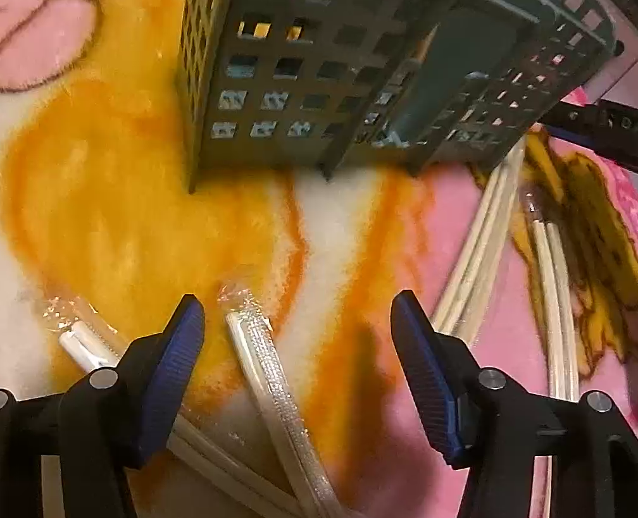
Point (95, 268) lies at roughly 0.114 m from the camera.
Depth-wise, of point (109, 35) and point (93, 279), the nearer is point (93, 279).
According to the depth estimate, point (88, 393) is 0.070 m from the camera.
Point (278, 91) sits 0.113 m from the camera.
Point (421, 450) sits 0.133 m from the camera.
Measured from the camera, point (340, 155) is 0.152 m away.
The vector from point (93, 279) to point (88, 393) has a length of 0.054 m.
